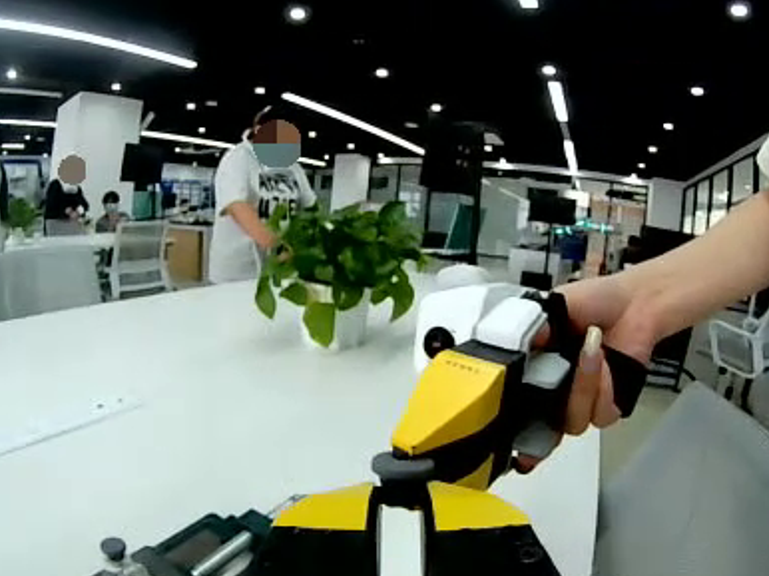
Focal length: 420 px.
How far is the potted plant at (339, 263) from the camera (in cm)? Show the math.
Real span ≈ 25.2 cm
Endpoints: (338, 212), (343, 347)
Span in the image = √((343 − 338)² + (347 − 212)²) = 135 px
Distance from the camera = focal length × real span / span in the image = 420 × 25.2 / 135 = 78.4 cm
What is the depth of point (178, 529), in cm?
29.7
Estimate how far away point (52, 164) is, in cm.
361.1
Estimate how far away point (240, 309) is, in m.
1.045
